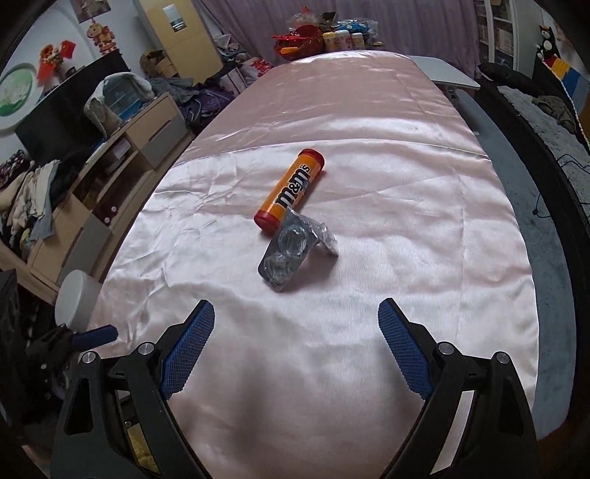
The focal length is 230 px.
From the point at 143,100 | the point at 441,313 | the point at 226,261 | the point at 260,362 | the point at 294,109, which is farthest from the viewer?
the point at 143,100

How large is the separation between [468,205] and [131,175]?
1.801m

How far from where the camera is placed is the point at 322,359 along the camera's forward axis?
0.466 ft

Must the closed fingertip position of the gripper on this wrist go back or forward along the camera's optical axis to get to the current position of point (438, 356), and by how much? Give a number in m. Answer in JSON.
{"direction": "back", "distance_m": 0.065}

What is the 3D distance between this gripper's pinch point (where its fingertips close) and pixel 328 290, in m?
0.048

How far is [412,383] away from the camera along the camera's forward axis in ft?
0.223

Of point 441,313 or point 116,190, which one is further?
point 116,190

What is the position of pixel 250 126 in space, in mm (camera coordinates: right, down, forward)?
(-81, -216, 379)

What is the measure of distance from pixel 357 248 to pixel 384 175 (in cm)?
9.3

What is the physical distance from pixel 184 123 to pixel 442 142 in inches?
70.08

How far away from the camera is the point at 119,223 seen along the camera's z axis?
3.590 ft

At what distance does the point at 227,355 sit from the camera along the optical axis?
0.161 metres

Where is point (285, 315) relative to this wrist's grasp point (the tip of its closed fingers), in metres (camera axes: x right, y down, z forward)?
(-0.007, 0.019, 0.039)

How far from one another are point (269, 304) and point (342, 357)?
0.072m

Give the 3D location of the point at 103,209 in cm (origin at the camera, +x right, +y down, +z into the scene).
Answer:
(-120.6, -21.0, 104.8)

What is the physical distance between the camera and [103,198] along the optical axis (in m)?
1.060

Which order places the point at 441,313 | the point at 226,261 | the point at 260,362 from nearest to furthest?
the point at 441,313, the point at 260,362, the point at 226,261

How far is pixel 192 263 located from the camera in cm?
22.7

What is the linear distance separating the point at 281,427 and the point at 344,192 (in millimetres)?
214

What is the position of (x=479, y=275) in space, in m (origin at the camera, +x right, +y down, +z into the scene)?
(0.146, 0.026, 0.133)

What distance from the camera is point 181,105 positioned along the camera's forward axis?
4.583 feet

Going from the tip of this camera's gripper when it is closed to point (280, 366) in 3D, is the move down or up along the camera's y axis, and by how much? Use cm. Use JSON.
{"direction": "down", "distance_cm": 5.3}

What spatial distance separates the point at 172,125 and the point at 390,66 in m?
1.515

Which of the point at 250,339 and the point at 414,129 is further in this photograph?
the point at 414,129

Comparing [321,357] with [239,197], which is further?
[239,197]

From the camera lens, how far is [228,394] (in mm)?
142

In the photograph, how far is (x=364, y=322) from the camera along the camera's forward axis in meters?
0.148
